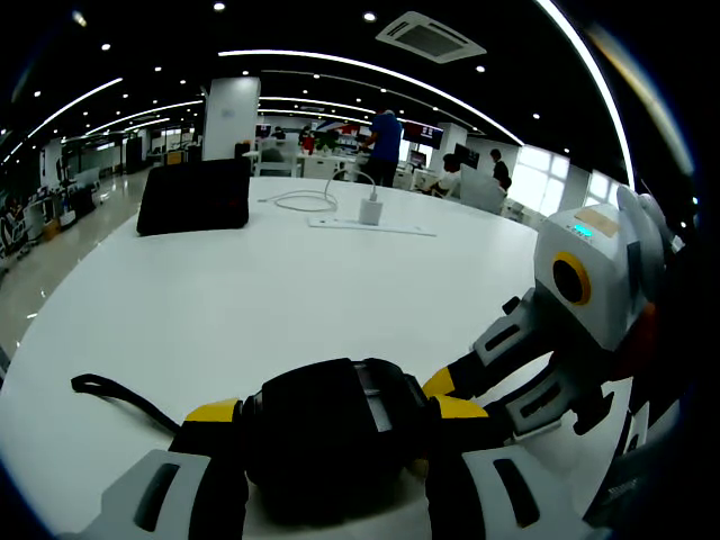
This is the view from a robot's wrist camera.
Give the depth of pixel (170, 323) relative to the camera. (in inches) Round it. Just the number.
7
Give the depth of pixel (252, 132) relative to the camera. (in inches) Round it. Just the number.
165
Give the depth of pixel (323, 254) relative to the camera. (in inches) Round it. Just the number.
14
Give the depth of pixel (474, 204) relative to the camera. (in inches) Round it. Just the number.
56
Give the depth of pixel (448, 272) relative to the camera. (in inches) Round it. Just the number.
15
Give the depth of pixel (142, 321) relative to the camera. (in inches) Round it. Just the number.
7
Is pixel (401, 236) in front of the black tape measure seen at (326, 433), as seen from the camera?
No.
